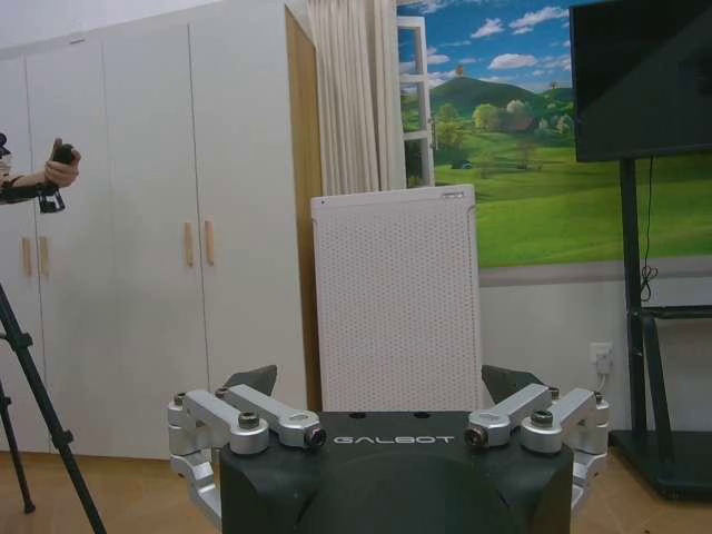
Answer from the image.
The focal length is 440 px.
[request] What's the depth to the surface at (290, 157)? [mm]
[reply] The camera is 1561 mm from the surface at (290, 157).
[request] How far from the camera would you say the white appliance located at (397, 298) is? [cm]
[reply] Somewhere near 145.5 cm.
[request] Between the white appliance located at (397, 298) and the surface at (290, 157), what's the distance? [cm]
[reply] It comes to 63.0 cm.
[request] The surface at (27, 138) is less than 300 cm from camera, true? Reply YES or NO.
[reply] YES.
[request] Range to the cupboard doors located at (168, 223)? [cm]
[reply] Approximately 167.6 cm.
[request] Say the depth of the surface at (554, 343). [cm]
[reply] Looks like 183.9 cm.
